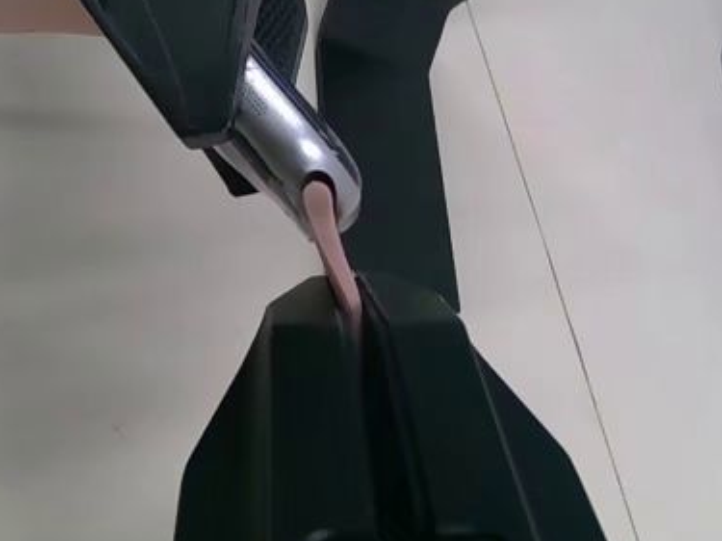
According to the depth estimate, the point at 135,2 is 7.7 centimeters from the camera.
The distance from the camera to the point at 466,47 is 31.2 centimeters.
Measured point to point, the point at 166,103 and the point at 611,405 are 26.3 centimeters apart.
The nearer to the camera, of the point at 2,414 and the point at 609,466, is the point at 2,414.
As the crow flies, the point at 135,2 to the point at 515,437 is 5.8 centimeters.
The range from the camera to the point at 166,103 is 8.1 centimeters.
